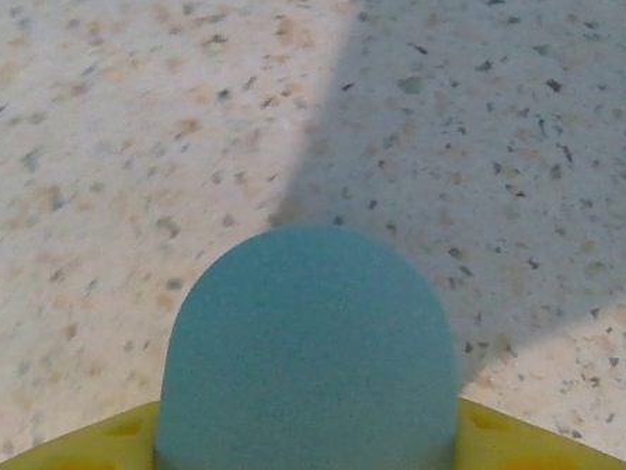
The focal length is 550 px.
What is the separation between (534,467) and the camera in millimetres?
70

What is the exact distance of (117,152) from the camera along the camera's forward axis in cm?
10.2

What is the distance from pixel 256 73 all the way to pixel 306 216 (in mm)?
29

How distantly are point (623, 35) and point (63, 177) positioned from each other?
0.363ft

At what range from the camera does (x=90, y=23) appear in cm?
10.3

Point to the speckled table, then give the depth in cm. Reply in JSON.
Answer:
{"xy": [54, 98], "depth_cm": 10.2}

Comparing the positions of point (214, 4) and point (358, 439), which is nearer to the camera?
point (358, 439)

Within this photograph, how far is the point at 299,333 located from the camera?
0.08 m

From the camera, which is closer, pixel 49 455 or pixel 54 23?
pixel 49 455

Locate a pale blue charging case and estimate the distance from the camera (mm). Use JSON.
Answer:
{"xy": [308, 364], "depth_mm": 77}

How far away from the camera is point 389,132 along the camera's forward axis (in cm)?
10.4

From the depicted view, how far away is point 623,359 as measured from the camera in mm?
103

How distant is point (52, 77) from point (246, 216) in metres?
0.05

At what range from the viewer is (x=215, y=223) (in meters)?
0.10

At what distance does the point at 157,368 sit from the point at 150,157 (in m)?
0.04

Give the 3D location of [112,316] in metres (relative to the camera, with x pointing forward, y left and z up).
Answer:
(0.101, 0.037, -0.015)

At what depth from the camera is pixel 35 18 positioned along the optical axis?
0.10 meters

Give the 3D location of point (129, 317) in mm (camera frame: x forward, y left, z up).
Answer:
(101, 34, -15)
